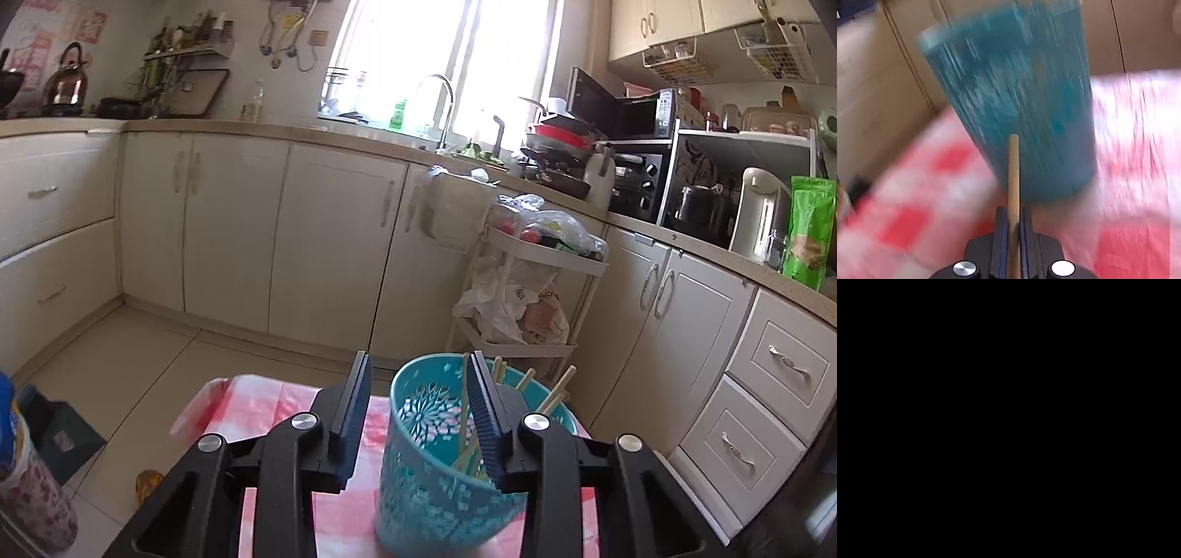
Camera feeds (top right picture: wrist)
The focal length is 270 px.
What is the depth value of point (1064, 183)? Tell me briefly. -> Relative to the camera, point (1064, 183) sits at a depth of 22.3 cm.
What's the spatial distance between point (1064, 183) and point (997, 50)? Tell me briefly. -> Measured in 3D, the distance from point (1064, 183) to point (997, 50) is 12.5 cm.
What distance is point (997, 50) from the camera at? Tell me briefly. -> Point (997, 50) is at a depth of 15.2 cm.
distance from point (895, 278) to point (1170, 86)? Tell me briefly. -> Point (1170, 86) lies at a distance from point (895, 278) of about 39.1 cm.
